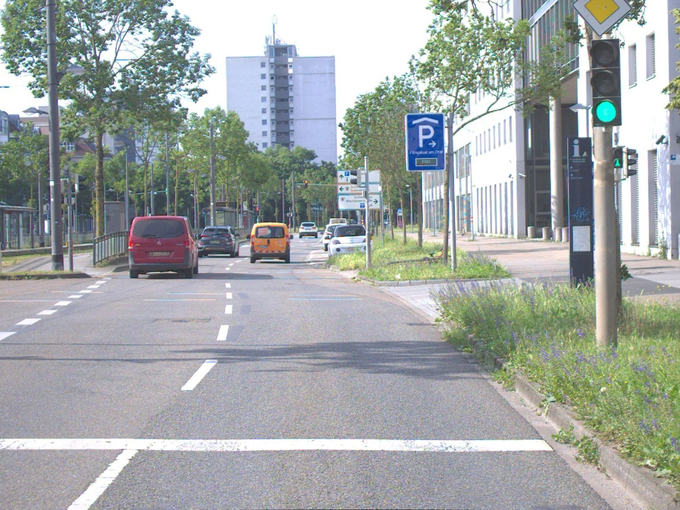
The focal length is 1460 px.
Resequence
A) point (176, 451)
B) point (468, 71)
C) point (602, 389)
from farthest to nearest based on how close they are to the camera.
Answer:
point (468, 71) > point (602, 389) > point (176, 451)

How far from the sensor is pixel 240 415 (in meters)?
11.9

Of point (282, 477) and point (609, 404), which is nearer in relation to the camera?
point (282, 477)

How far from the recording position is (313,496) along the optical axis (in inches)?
325

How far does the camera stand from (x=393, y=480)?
28.8 feet

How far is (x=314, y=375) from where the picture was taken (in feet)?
49.0

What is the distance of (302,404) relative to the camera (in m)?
12.5

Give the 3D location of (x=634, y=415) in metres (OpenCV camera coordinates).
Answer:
(1.93, 1.04, 9.55)

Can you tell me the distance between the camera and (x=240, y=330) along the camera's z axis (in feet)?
69.3

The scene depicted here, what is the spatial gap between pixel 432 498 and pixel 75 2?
4569cm

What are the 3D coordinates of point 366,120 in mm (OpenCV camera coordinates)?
(1199, -6146, 67063)

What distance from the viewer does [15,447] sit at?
10008mm

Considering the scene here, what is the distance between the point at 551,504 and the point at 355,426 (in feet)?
10.3

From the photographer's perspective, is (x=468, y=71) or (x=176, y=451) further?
(x=468, y=71)

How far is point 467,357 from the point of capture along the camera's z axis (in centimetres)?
1688

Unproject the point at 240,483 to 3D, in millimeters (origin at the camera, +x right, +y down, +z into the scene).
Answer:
(-594, 1361, 8730)

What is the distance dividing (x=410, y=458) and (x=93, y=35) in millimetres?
44679

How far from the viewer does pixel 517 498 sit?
8286 mm

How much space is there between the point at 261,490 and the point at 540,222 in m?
70.4

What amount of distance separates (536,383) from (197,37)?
44375mm

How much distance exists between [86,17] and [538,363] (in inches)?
1793

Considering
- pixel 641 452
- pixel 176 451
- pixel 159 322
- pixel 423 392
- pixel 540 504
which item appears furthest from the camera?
pixel 159 322
